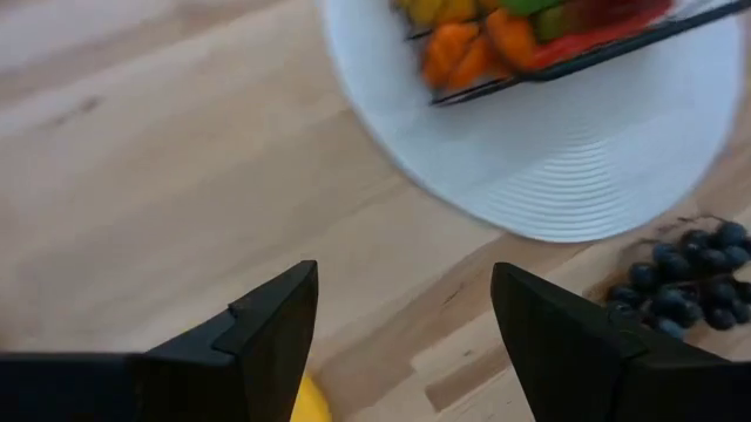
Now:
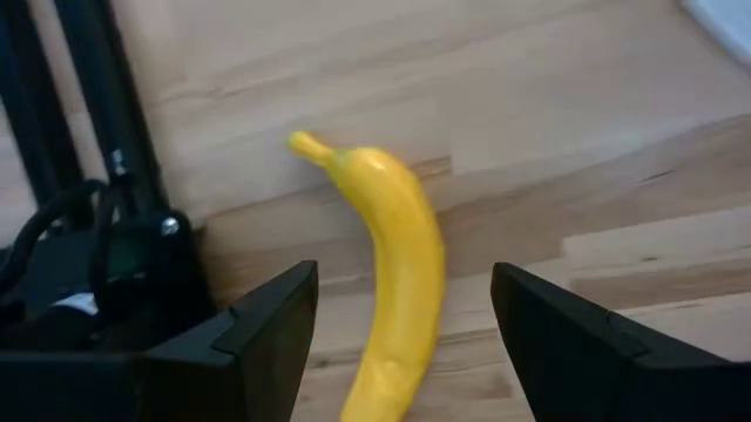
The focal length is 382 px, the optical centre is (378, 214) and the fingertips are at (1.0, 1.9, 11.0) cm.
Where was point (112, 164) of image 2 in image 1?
out of view
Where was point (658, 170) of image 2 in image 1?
[451, 292]
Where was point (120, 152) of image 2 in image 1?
out of view
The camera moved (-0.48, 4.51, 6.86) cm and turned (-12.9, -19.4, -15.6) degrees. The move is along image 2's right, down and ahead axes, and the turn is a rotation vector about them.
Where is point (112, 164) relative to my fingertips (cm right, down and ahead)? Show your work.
Match in image 1: out of view, so can't triangulate
Depth ≈ 21.2 cm
Right of the camera ≈ -15.0 cm
Down from the camera ≈ -2.8 cm
From the fingertips = (right, down, depth) - fingertips = (-15.0, -2.8, 21.2) - (1.0, 1.9, 11.0) = (-16.0, -4.7, 10.2) cm
Is that point where the fingertips would close? no
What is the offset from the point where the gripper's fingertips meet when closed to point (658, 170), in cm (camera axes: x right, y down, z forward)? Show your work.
Match in image 1: (451, 292)
Lens distortion: small
Corrected for the turn = (451, 292) rotated by (12.9, 19.4, 15.6) degrees = (579, 246)
Shift in x = 579 - 658 = -79 px
Pixels from centre = 579 - 378 = 201 px
Depth = (focal length · move right - pixels from centre · move ahead) / shift = (382 · (-0.48) - 201 · 6.86) / (-79) = (-183.36 - 1378.86) / (-79) = -1562.22 / (-79) = 19.8 cm
Right of the camera ≈ 14.8 cm
Down from the camera ≈ -2.3 cm
From the fingertips = (right, down, depth) - fingertips = (14.8, -2.3, 19.8) - (1.0, 1.9, 11.0) = (13.8, -4.2, 8.8) cm
Is that point where the fingertips would close? no
